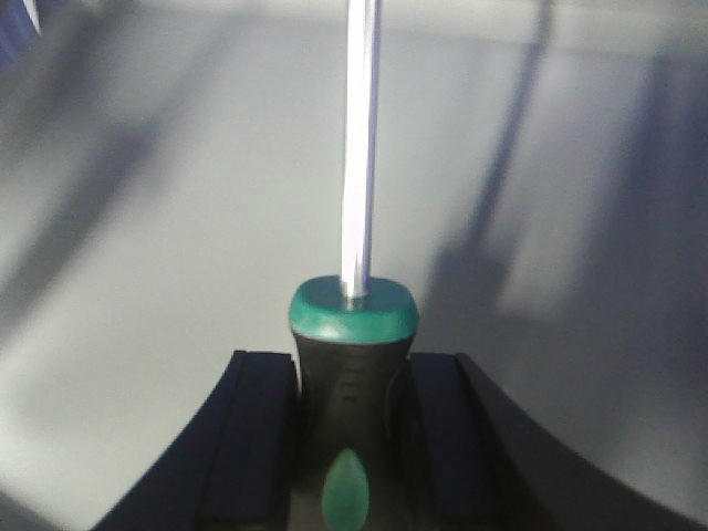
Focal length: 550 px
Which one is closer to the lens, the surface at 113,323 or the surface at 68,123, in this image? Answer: The surface at 113,323
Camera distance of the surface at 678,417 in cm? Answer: 14.5 cm
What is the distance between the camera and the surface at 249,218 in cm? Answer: 19.9 cm
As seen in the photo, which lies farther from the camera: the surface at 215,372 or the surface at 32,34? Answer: The surface at 32,34
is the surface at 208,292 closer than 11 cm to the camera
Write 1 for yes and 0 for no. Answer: 0
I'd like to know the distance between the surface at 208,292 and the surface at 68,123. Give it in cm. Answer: 11.3 cm
